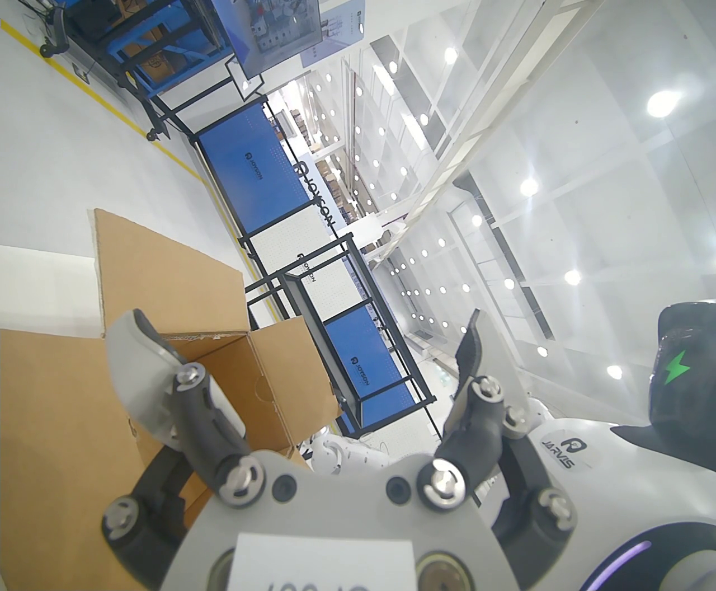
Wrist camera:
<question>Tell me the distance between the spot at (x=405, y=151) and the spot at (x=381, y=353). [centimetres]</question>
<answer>~512.2 centimetres</answer>
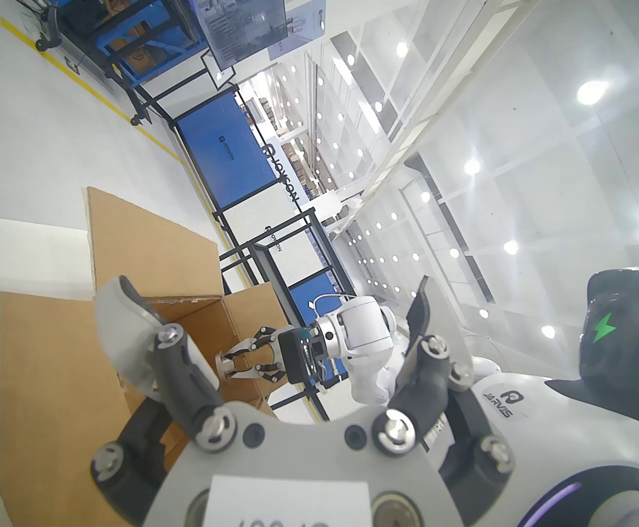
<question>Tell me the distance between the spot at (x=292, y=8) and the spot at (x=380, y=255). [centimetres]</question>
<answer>~580.1 centimetres</answer>
